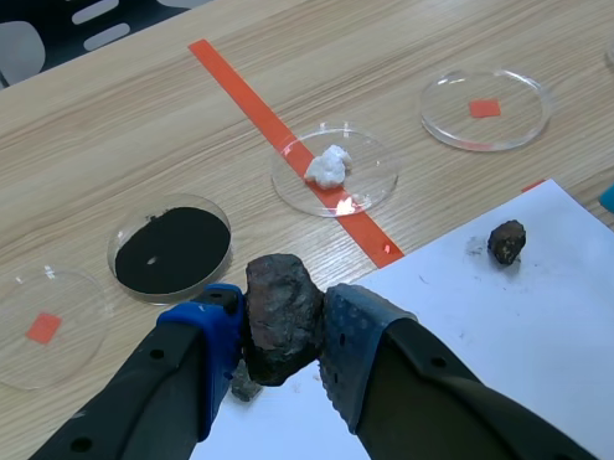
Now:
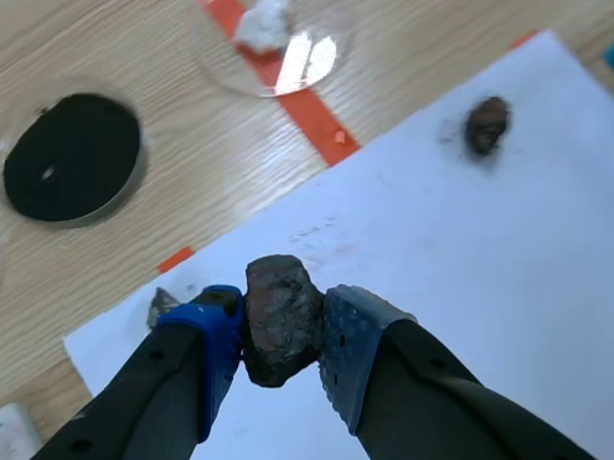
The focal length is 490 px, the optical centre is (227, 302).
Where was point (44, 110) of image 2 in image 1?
[153, 217]
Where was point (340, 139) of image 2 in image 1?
[387, 249]
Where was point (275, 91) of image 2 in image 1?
[336, 212]
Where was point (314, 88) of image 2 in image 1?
[366, 212]
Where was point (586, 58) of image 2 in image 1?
[582, 201]
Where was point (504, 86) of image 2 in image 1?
[519, 216]
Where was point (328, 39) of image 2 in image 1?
[377, 179]
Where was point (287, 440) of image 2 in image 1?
out of view
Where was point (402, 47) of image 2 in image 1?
[436, 187]
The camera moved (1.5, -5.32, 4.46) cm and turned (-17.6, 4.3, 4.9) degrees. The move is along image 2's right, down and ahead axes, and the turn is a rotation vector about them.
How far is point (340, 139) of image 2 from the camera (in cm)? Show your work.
Same point in image 1: (387, 249)
Lens distortion: small
Corrected for the turn = (387, 249) rotated by (17.6, -4.3, -4.9) degrees = (347, 76)
Shift in y = 76 - 139 = -63 px
Pixels from centre = 76 - 302 = -226 px
Depth = (focal length * move down - pixels from centre * move ahead) / shift = (490 * (-5.32) - (-226) * 4.46) / (-63) = (-2606.8 - (-1007.96)) / (-63) = -1598.84 / (-63) = 25.4 cm
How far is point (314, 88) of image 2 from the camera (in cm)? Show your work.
Same point in image 1: (366, 212)
Lens distortion: small
Corrected for the turn = (366, 212) rotated by (17.6, -4.3, -4.9) degrees = (325, 33)
Shift in y = 33 - 88 = -55 px
Pixels from centre = 33 - 302 = -269 px
Depth = (focal length * move down - pixels from centre * move ahead) / shift = (490 * (-5.32) - (-269) * 4.46) / (-55) = (-2606.8 - (-1199.74)) / (-55) = -1407.06 / (-55) = 25.6 cm
